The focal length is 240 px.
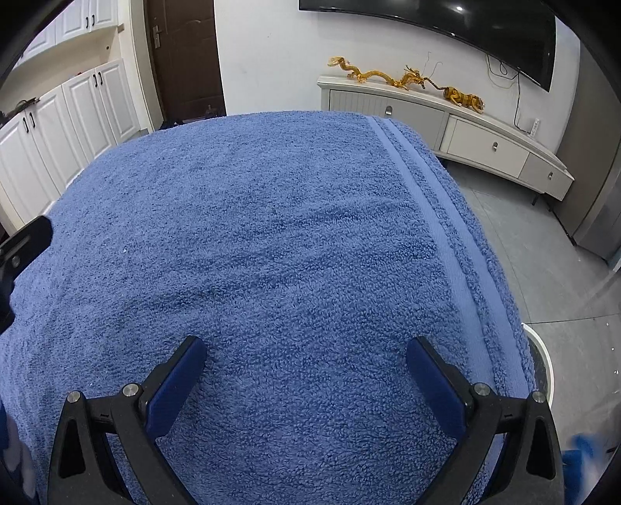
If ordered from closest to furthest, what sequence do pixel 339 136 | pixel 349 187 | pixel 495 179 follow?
1. pixel 349 187
2. pixel 339 136
3. pixel 495 179

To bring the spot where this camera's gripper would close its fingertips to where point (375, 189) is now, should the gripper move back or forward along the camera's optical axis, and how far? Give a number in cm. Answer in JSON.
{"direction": "forward", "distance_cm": 5.1}

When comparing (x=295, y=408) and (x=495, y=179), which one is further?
(x=495, y=179)

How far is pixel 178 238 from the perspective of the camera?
0.151 meters

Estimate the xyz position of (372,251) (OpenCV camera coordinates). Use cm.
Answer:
(3.9, -1.2, 14.1)

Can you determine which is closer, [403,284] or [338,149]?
[403,284]

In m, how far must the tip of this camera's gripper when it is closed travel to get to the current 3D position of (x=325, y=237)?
0.061

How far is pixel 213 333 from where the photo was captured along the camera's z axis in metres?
0.111

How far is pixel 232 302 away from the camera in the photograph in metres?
0.122

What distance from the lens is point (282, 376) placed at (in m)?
0.100

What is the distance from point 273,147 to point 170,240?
147mm

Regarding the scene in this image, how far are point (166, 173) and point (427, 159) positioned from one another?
285 millimetres

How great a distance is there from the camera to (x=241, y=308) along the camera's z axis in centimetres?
12.0

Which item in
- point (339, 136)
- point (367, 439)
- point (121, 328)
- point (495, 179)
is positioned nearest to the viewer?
point (367, 439)

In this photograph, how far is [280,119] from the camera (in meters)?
0.277

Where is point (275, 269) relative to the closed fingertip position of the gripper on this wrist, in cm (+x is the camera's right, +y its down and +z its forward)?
(-1.9, -3.7, 0.5)

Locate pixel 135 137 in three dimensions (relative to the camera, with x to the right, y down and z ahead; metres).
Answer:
(-1.621, -1.256, 1.558)

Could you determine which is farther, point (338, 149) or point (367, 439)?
point (338, 149)

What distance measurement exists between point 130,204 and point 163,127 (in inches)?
81.81

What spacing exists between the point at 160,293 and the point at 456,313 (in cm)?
17.5

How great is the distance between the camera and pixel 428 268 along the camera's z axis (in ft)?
0.442

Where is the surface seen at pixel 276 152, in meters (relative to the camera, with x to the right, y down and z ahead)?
(-0.030, -0.119, 0.218)

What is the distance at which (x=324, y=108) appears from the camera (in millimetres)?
904

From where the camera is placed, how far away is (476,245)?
148 mm

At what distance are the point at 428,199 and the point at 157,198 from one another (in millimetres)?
241

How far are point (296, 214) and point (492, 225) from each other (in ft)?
3.765

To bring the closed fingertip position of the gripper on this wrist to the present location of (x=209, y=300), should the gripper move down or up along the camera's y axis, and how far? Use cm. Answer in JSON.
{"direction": "up", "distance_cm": 2.0}
